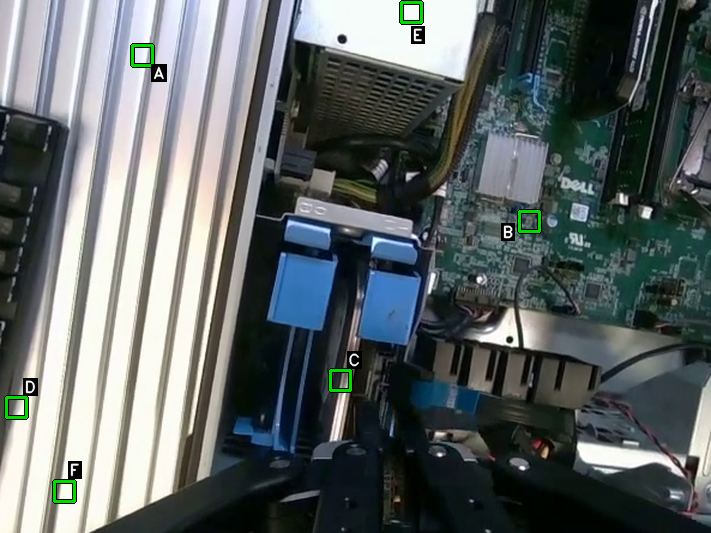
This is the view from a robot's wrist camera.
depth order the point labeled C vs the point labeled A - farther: The point labeled A
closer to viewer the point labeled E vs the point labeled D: The point labeled E
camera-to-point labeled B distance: 33.3 centimeters
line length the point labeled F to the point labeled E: 36.9 centimeters
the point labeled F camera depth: 32.4 centimeters
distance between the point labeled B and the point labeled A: 28.7 centimeters
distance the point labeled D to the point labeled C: 26.0 centimeters
